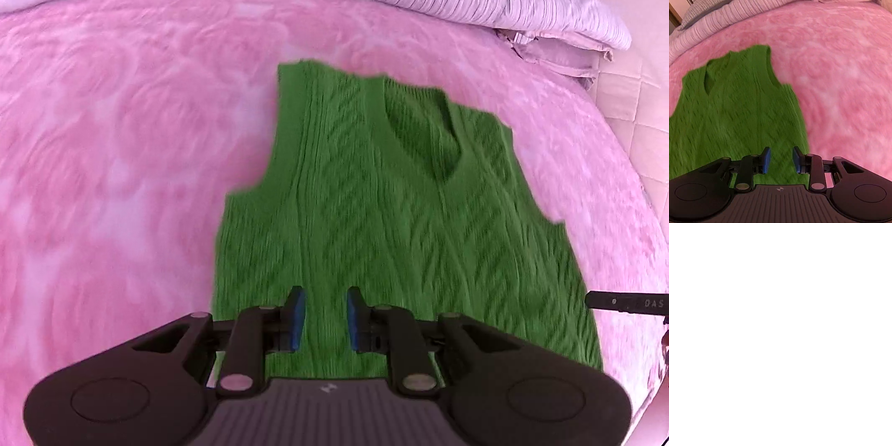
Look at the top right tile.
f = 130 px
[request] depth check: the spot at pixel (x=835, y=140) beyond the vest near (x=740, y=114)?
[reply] No.
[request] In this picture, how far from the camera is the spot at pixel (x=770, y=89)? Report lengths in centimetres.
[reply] 25.8 centimetres from the camera.
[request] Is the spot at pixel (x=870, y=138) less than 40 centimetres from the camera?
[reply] Yes.
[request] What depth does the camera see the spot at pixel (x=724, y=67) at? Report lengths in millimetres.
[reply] Somewhere near 316 millimetres.
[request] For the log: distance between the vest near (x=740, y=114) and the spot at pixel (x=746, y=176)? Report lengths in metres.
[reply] Looks like 0.194 metres.
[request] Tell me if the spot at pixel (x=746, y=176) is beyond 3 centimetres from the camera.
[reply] Yes.
